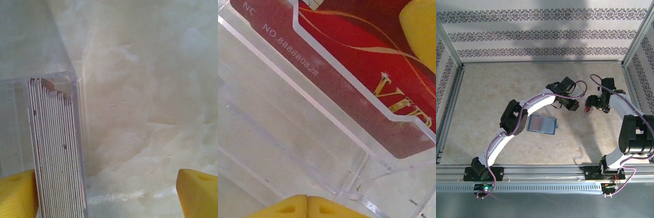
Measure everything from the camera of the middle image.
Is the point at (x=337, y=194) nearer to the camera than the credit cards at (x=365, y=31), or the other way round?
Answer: Going with the credit cards at (x=365, y=31).
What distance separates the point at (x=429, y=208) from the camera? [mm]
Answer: 171 mm.
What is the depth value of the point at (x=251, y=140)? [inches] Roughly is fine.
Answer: Around 5 in.
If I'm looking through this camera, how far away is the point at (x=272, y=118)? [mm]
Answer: Looks like 134 mm.
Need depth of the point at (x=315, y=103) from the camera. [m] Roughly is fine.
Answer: That's 0.15 m.
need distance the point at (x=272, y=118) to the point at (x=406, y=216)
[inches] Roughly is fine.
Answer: Just about 4 in.
